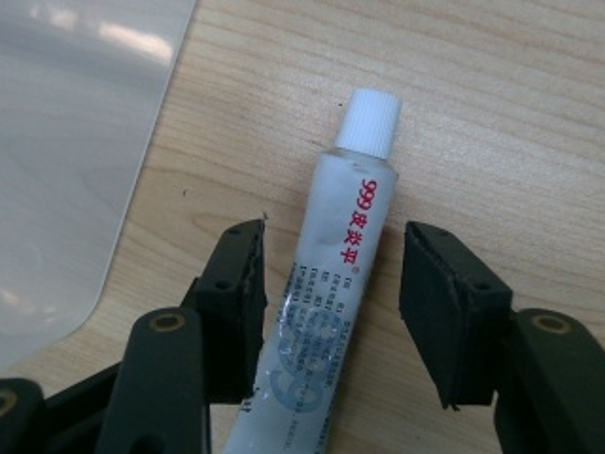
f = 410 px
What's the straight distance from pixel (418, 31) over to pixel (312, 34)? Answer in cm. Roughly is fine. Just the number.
3
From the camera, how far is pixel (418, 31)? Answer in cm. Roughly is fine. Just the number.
12
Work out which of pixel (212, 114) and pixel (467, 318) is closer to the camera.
pixel (467, 318)
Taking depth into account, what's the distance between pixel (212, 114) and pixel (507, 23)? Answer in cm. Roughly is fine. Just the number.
9
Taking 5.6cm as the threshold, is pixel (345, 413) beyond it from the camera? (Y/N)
Y
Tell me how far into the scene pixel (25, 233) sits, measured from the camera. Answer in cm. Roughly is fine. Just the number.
13
